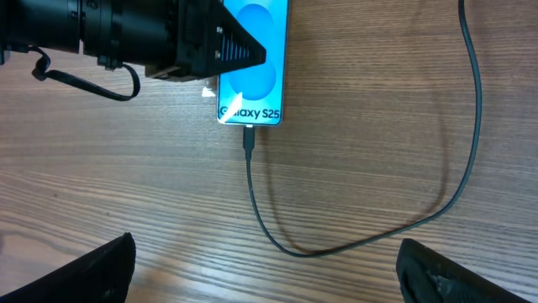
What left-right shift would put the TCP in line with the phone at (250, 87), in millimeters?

Left by 17 mm

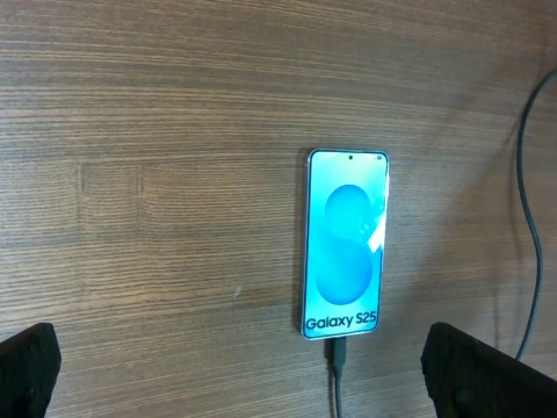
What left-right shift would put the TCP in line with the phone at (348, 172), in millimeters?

Right by 80 mm

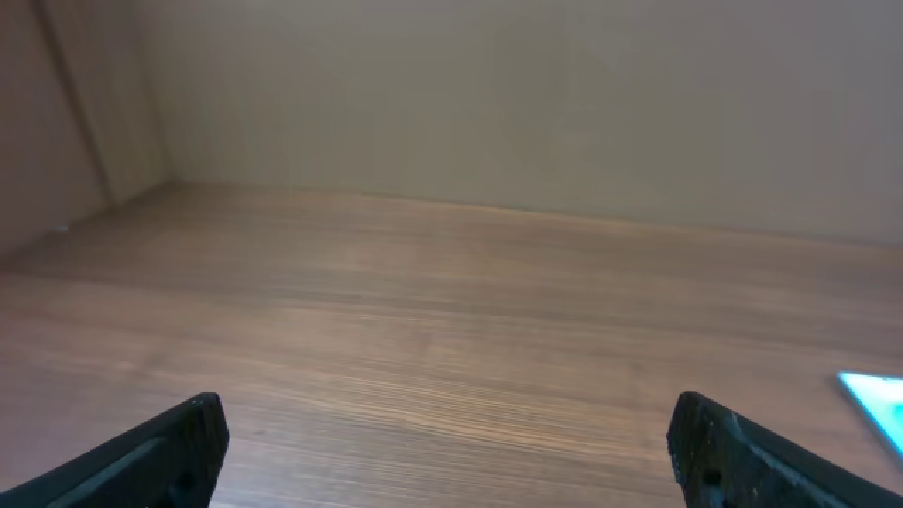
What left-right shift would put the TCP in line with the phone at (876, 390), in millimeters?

Right by 318 mm

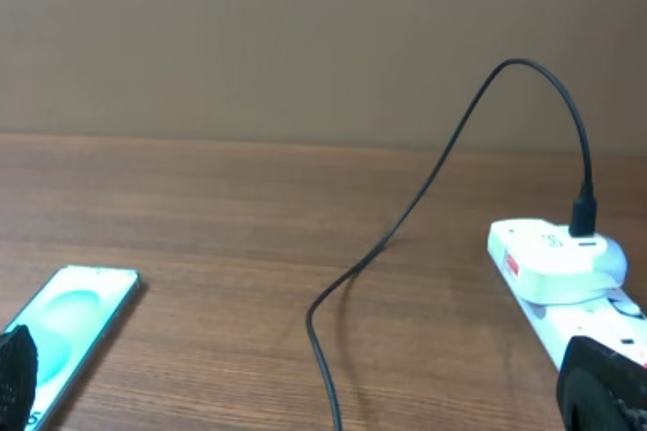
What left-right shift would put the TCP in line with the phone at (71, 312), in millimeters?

Left by 158 mm

